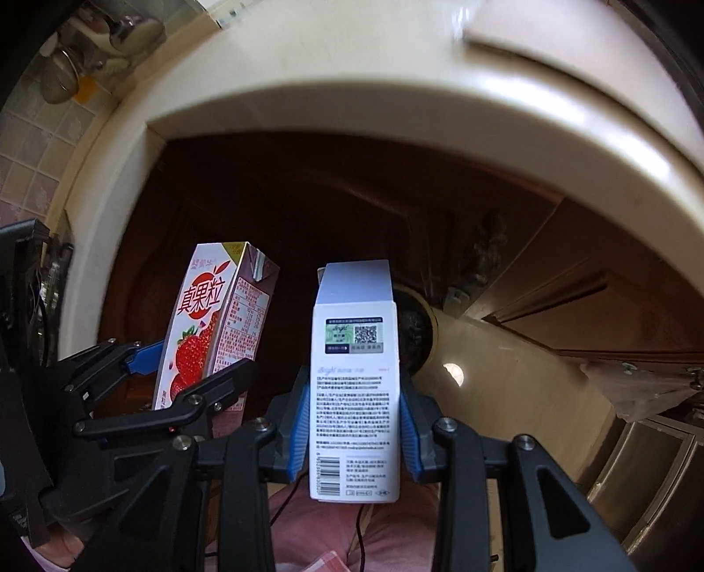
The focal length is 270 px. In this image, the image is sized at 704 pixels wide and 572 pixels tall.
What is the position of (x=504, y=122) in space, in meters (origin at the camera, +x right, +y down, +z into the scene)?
(0.054, -0.065, 0.070)

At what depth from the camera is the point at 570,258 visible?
0.138 m

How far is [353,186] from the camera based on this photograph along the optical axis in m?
0.207

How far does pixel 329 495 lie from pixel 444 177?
0.528ft

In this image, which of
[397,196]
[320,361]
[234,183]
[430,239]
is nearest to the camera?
[320,361]

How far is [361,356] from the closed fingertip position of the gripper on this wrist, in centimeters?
2.6

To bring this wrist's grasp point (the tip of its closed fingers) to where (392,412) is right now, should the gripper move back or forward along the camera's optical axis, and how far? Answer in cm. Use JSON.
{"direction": "back", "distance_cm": 3.3}

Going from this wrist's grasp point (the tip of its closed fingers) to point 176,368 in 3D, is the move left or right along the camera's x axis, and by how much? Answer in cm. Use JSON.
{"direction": "left", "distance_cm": 11.1}

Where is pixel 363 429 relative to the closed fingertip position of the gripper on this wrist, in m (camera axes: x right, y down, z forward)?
(0.003, 0.012, -0.034)

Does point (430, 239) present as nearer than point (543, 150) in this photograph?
No

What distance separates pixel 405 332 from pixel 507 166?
0.660 meters

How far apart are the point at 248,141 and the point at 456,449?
0.745ft

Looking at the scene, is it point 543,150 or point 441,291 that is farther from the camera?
point 441,291

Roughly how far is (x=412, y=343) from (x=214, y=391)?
2.113 feet

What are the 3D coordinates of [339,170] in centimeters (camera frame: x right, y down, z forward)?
(-1.0, -9.8, 18.3)

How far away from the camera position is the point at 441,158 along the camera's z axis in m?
0.110

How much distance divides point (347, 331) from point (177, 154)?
0.281m

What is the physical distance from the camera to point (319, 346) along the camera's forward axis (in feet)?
0.370

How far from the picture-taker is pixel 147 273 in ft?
0.861

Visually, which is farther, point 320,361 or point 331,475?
point 320,361

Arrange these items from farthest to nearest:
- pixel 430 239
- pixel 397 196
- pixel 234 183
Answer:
pixel 234 183 > pixel 430 239 > pixel 397 196

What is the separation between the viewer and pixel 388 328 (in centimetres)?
11.0

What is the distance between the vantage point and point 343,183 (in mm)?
207

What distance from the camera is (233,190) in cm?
32.7

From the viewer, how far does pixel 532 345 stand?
65.5 cm

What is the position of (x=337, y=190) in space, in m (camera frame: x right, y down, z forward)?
(-0.014, -0.102, 0.229)

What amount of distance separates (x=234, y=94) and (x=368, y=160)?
0.306ft
